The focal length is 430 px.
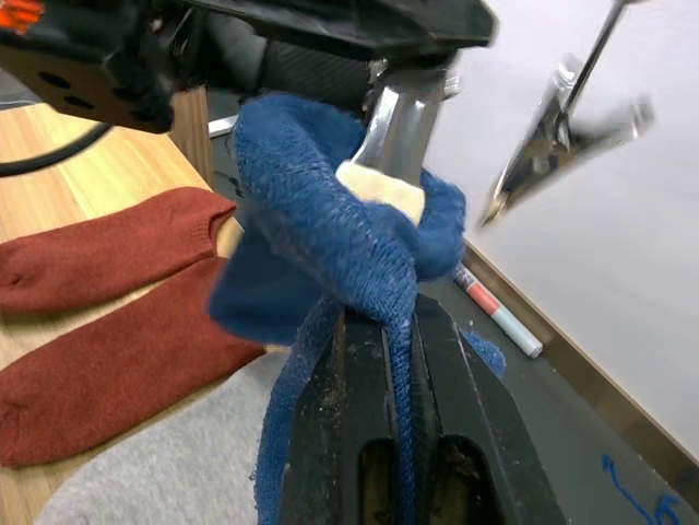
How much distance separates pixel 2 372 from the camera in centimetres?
25.7

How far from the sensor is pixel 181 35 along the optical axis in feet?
0.384

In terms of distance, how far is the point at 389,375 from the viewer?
0.066 meters

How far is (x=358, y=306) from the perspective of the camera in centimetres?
7.8

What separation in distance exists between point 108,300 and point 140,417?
10.1 cm

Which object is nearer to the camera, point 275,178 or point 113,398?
point 275,178

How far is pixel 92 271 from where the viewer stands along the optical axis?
0.317 m

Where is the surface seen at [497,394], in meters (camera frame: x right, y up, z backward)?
(0.023, -0.021, -0.066)

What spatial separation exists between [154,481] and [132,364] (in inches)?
3.00

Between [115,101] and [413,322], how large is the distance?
0.329ft

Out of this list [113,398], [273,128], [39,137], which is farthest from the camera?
[39,137]

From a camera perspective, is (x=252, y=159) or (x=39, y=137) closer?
(x=252, y=159)

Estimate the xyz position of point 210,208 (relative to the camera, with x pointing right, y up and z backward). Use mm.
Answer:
(-119, 43, -366)

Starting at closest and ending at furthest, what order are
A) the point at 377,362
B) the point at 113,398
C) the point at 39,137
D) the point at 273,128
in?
the point at 377,362
the point at 273,128
the point at 113,398
the point at 39,137

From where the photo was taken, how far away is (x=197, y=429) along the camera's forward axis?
264mm

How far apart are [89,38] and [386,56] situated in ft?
0.231

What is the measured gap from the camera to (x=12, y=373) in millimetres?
257

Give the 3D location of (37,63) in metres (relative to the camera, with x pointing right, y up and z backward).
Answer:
(-0.077, 0.048, -0.104)

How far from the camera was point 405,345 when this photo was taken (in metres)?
0.075

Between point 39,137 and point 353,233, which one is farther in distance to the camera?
point 39,137

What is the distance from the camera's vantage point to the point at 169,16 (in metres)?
0.112

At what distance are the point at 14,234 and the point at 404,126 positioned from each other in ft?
1.126
